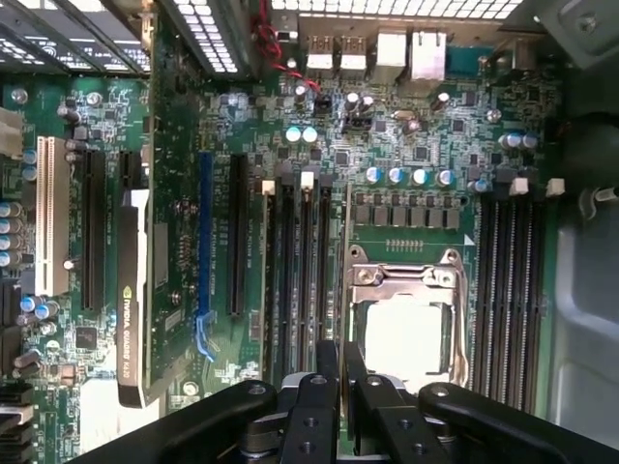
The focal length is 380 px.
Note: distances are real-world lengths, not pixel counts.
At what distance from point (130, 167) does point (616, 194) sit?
252mm

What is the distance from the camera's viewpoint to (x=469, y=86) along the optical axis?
219 millimetres

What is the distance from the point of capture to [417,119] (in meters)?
0.218

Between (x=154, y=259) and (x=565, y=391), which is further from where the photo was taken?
(x=565, y=391)

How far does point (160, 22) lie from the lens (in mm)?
147

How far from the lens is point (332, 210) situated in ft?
0.720

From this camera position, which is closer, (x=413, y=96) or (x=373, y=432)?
(x=373, y=432)

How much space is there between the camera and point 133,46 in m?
0.180

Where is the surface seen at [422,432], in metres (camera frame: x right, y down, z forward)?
(0.024, 0.042, 0.080)

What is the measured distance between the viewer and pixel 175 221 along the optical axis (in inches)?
6.74

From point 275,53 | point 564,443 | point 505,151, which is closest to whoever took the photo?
point 564,443

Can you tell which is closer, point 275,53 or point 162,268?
point 162,268

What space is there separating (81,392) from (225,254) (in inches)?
4.35

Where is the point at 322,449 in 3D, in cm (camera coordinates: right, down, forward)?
(0.3, 4.2, 7.4)

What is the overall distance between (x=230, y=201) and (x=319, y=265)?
2.43 inches

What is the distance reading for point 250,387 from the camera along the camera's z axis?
0.101m

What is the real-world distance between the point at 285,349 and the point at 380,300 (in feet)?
0.200

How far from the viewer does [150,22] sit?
148 mm

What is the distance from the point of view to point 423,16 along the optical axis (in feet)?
0.591

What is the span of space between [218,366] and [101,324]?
0.072 meters

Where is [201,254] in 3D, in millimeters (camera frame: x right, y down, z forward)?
(-60, 10, 212)

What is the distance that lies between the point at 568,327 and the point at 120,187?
0.871ft

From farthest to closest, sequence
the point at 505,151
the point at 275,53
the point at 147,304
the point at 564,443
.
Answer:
the point at 505,151 > the point at 275,53 > the point at 147,304 > the point at 564,443
